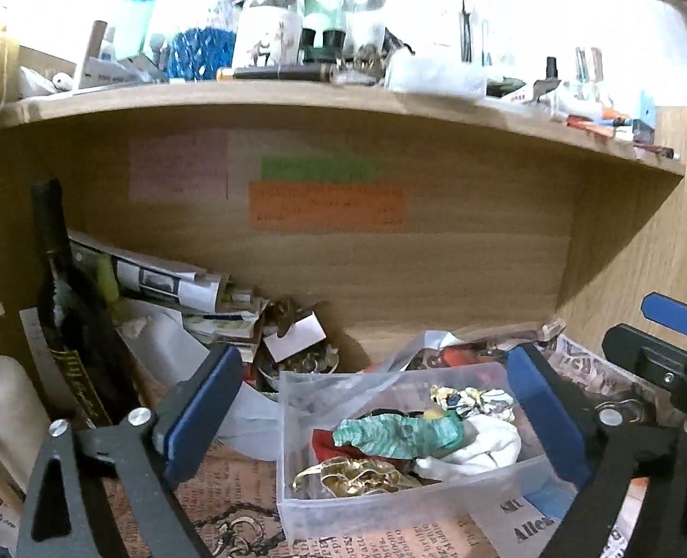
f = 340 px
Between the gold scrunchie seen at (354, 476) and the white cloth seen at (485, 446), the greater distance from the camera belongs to the white cloth.
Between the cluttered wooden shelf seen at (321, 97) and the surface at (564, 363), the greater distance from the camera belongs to the surface at (564, 363).
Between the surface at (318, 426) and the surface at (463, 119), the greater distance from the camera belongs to the surface at (318, 426).
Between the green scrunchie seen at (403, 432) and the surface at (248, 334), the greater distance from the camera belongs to the surface at (248, 334).
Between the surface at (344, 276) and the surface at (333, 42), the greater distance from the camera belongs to the surface at (344, 276).
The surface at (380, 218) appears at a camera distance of 17.4 in.
